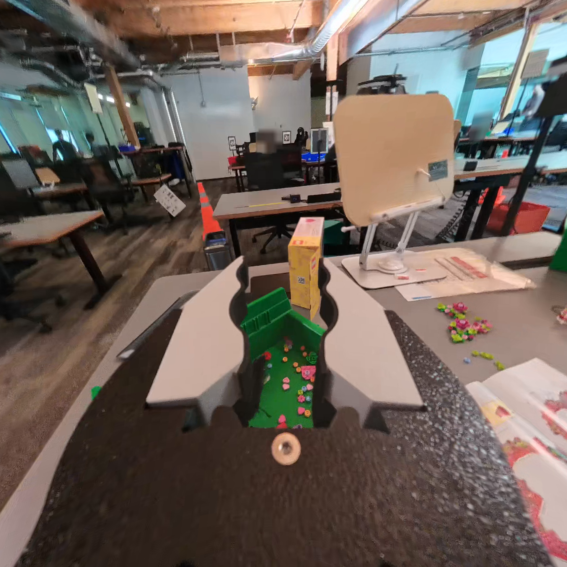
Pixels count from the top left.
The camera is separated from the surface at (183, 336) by 8.1 centimetres.
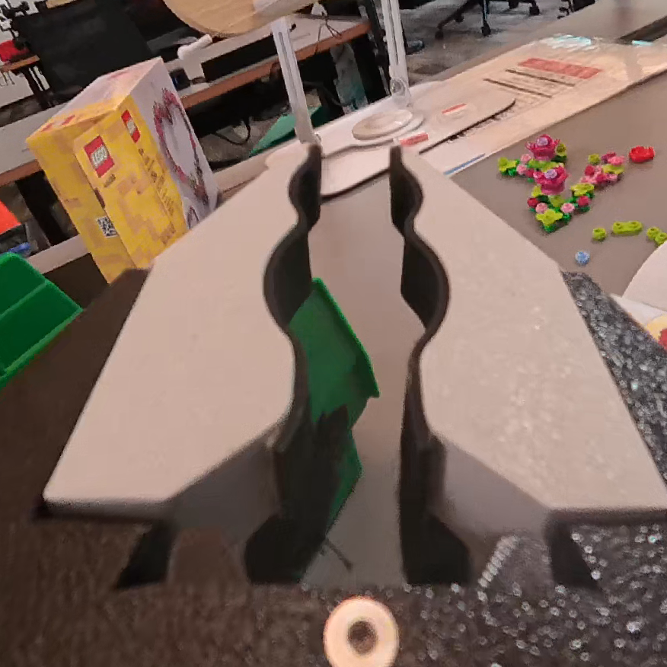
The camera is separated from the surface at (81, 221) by 41.8 centimetres.
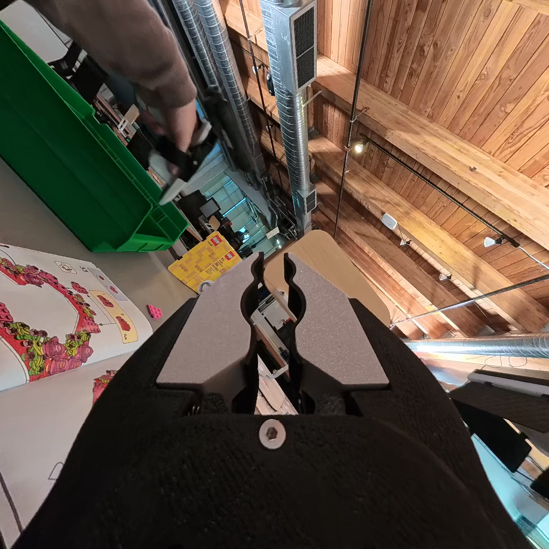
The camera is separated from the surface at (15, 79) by 26.2 centimetres.
